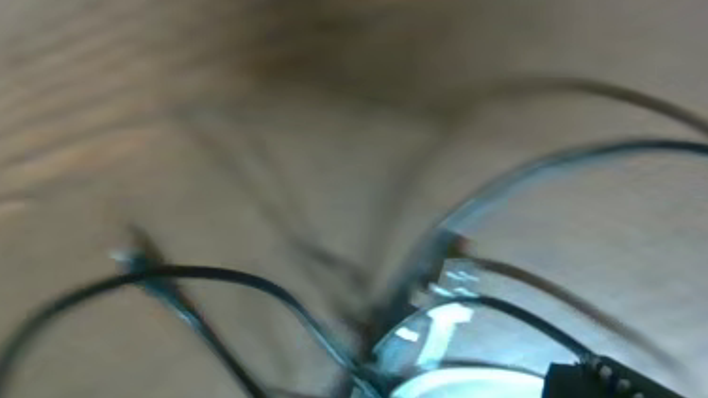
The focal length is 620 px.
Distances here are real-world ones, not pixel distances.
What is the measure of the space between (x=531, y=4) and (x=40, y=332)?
0.269 metres

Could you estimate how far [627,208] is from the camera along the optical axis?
0.831 ft

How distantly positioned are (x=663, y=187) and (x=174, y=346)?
214 millimetres

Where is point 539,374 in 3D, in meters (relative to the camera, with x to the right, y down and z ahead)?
(0.072, 0.069, 0.256)

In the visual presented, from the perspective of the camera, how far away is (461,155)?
0.262 meters

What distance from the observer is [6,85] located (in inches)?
11.41

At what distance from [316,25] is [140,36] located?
8.6 cm

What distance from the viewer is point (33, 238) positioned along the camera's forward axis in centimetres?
28.6

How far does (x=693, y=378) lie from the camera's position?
0.250 m

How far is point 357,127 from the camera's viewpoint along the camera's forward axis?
0.877 ft

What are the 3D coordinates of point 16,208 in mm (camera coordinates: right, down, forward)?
(-169, 5, 288)

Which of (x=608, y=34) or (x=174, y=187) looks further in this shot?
(x=174, y=187)

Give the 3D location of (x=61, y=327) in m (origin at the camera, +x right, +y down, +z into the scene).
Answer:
(-0.142, 0.063, 0.283)

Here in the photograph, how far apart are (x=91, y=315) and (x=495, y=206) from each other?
0.191 m

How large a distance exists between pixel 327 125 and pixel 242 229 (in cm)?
6.0

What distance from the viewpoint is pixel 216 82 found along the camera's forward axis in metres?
0.276

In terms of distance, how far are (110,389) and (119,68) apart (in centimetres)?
15.3

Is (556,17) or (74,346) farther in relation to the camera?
(74,346)

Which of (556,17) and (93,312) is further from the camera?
(93,312)

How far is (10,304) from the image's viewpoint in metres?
0.287

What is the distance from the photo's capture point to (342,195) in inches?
10.53
